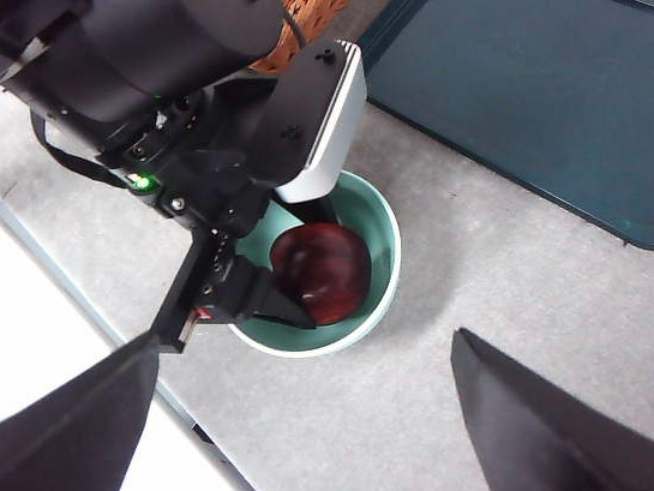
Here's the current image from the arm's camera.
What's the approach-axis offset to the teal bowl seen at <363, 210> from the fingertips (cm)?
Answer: 22.7cm
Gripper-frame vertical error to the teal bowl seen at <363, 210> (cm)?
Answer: down: 5.1cm
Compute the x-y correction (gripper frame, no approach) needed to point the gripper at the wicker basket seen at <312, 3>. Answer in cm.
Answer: right: 0.5cm / up: 7.5cm
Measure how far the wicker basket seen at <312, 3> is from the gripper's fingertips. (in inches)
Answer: 12.9in
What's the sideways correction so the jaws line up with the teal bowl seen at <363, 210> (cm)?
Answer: right: 3.8cm
